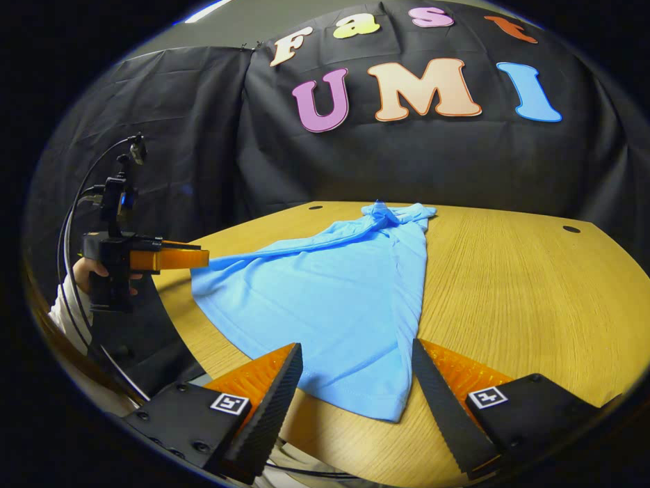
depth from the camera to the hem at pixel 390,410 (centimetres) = 9.8
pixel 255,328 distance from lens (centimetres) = 21.1
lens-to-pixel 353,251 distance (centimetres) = 37.0
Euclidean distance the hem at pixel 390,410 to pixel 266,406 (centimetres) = 8.4
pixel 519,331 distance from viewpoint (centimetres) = 12.5
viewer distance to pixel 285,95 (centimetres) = 78.0
